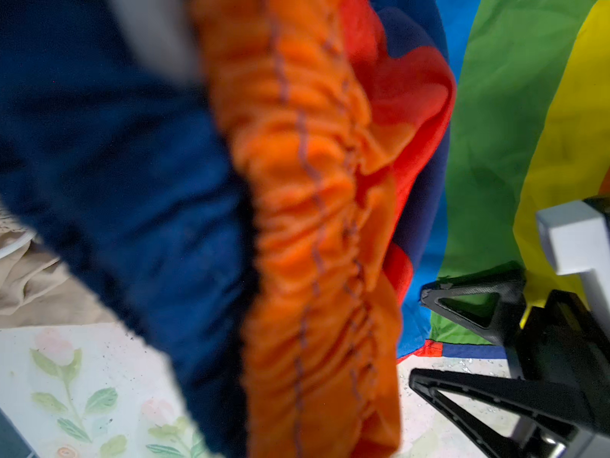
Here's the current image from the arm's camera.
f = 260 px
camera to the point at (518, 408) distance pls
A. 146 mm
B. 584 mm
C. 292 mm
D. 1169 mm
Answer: A. 146 mm
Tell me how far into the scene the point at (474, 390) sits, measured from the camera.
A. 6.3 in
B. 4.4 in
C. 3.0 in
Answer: A. 6.3 in
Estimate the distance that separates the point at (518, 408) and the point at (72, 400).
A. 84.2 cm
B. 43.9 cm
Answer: B. 43.9 cm
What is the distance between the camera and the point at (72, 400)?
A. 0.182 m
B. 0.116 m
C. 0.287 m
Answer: C. 0.287 m
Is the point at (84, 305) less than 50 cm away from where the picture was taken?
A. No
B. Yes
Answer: B. Yes
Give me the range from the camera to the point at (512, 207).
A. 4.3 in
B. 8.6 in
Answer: B. 8.6 in
